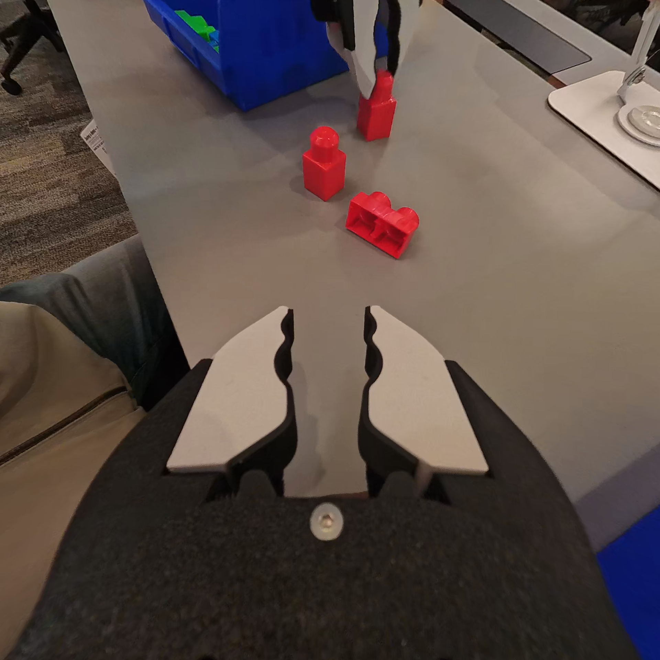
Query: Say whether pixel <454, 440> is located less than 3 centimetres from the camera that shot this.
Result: No
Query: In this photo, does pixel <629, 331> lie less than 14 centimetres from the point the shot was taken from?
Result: No
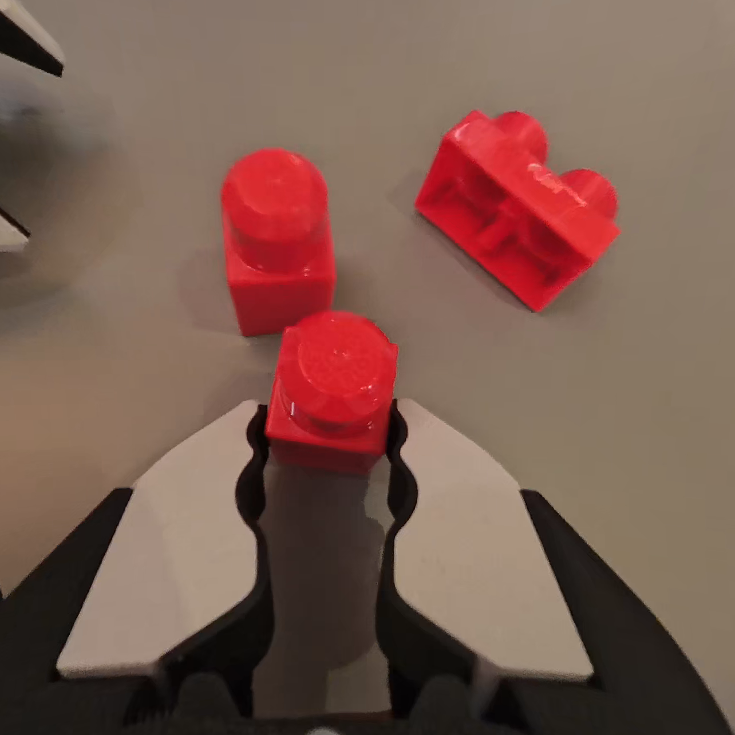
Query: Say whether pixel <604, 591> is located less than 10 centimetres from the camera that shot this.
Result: Yes
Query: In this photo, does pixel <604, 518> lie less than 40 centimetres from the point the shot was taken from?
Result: Yes
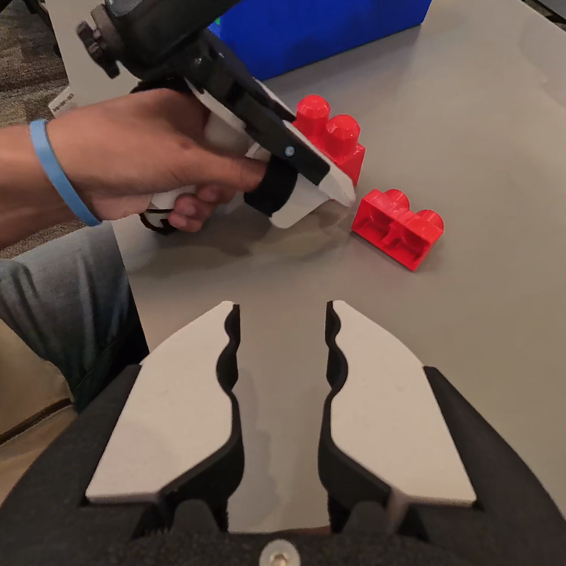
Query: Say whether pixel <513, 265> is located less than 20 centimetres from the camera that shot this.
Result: No
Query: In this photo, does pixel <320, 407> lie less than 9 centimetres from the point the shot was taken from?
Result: No
